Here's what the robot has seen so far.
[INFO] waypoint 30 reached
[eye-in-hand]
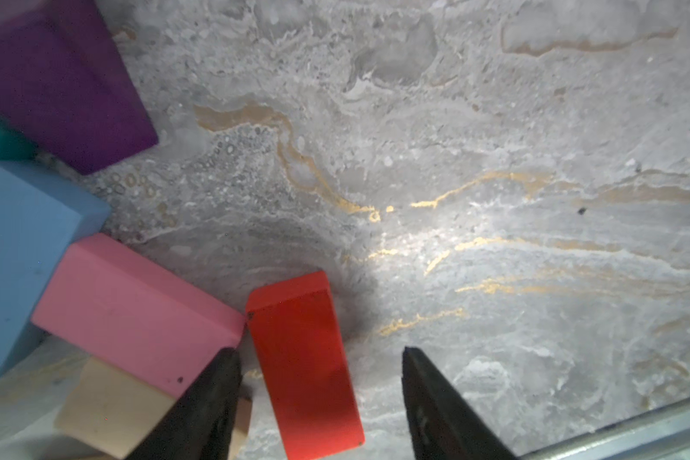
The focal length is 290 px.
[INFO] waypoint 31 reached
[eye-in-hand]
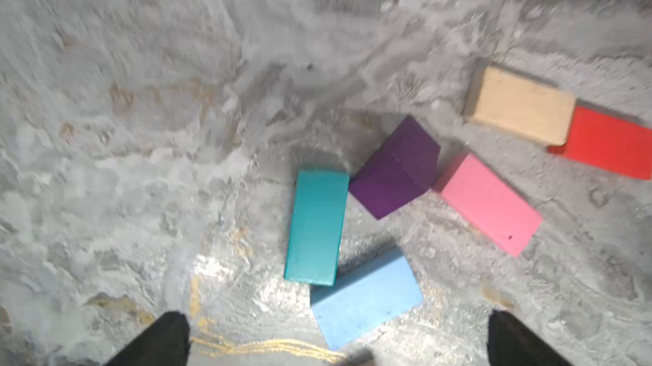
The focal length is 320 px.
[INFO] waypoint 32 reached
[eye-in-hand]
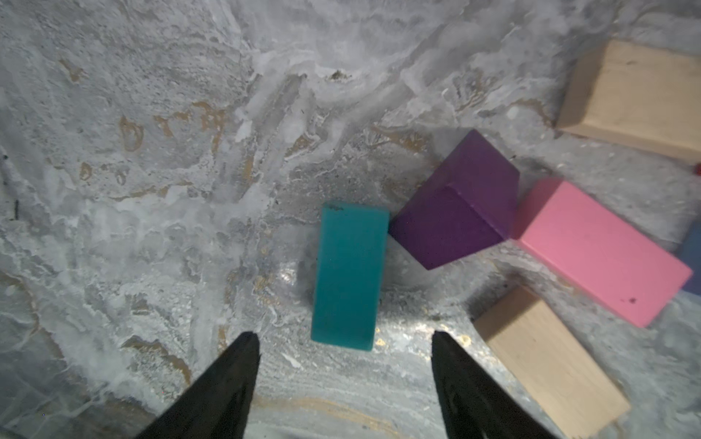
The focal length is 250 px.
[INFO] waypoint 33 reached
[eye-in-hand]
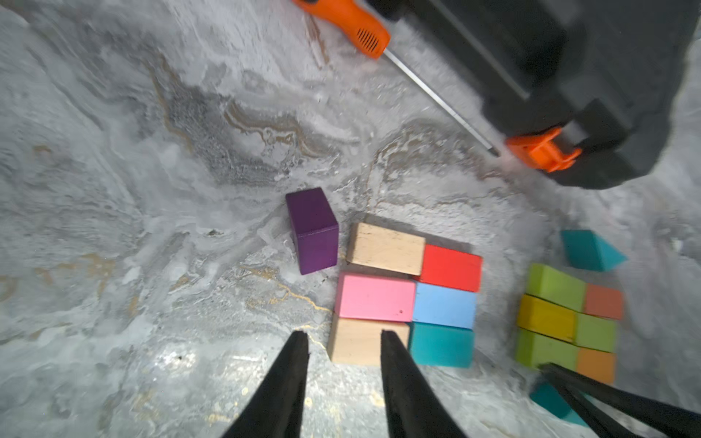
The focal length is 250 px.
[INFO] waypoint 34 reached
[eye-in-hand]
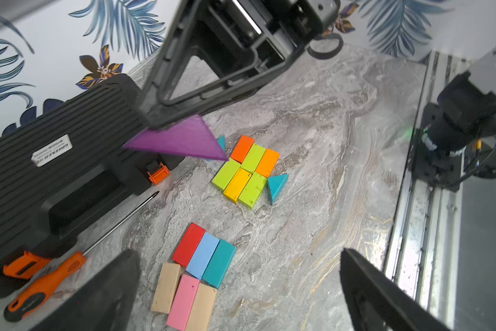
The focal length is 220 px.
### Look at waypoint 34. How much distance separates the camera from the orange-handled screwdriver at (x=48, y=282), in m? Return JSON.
{"value_m": 0.34}

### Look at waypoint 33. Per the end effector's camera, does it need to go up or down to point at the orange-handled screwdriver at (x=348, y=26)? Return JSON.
{"value": "up"}

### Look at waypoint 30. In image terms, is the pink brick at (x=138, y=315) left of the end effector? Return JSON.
{"value": true}

